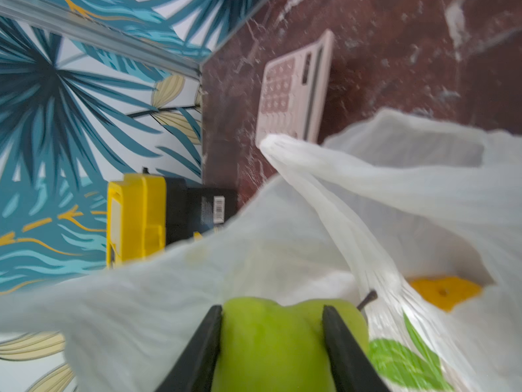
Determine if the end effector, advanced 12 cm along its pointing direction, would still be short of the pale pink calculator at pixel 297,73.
yes
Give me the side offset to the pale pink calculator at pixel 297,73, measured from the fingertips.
Best guess: 30 mm to the right.
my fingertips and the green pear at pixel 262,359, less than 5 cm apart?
yes
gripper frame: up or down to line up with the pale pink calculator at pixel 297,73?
It's up.
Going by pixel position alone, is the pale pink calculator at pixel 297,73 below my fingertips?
No.
